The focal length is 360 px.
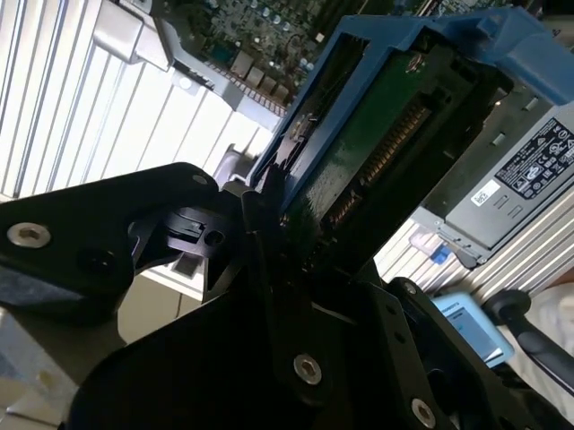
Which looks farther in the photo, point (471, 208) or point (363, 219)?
point (471, 208)

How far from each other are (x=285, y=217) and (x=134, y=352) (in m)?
0.079

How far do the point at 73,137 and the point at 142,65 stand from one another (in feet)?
0.487

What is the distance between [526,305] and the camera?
24.10 inches

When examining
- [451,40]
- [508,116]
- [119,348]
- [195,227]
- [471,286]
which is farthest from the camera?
[471,286]

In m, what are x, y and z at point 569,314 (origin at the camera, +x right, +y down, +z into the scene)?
(0.578, 0.207, 0.713)

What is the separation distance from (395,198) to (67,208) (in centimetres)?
8.2

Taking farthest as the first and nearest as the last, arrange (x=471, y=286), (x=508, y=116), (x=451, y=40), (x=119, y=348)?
(x=471, y=286) > (x=508, y=116) > (x=451, y=40) > (x=119, y=348)

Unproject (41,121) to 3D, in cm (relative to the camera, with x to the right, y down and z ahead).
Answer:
(-33.1, -12.5, 47.7)

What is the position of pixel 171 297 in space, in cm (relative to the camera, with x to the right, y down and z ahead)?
(-20.0, 15.0, 62.5)

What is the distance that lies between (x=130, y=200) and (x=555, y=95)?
0.103 metres

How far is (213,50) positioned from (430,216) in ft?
0.994

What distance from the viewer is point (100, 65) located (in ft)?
1.441

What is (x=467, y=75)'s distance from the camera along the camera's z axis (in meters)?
0.087

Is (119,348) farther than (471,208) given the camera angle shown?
No

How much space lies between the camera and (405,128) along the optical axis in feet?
0.307

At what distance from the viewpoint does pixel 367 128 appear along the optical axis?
107mm

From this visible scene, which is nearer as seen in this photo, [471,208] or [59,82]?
[471,208]

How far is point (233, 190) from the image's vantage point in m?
0.131

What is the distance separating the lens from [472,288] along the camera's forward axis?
597 mm

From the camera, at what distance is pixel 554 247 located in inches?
22.39

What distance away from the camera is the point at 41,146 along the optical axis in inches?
19.52

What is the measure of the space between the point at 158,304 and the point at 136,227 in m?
0.588
